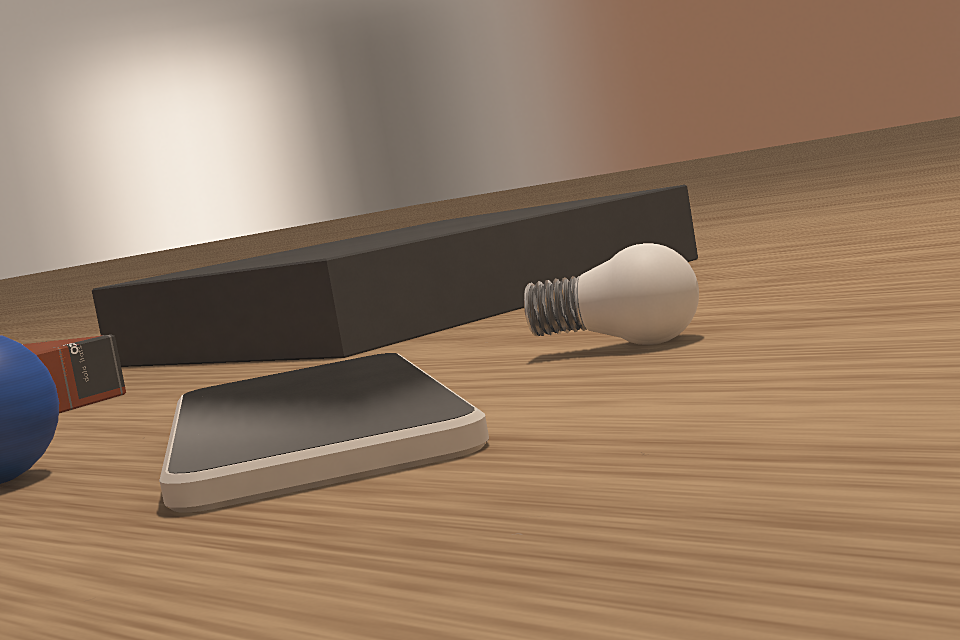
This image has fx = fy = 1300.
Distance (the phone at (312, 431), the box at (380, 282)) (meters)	0.22
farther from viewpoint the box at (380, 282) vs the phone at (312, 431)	box
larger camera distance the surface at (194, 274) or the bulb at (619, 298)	surface at (194, 274)
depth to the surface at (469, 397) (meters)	0.34
